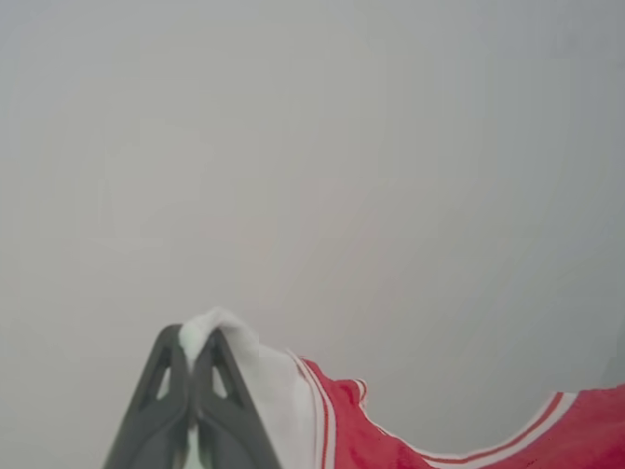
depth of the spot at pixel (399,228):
44.3 cm
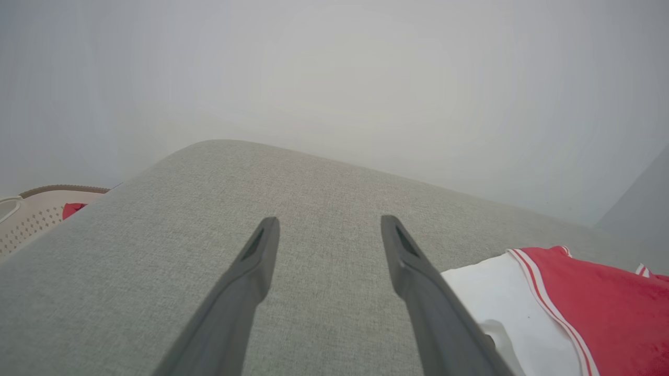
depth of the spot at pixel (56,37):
48.5 cm
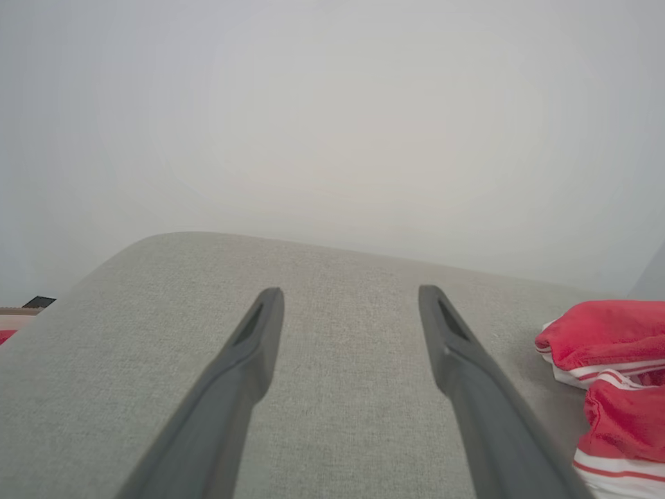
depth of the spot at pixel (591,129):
54.7 cm
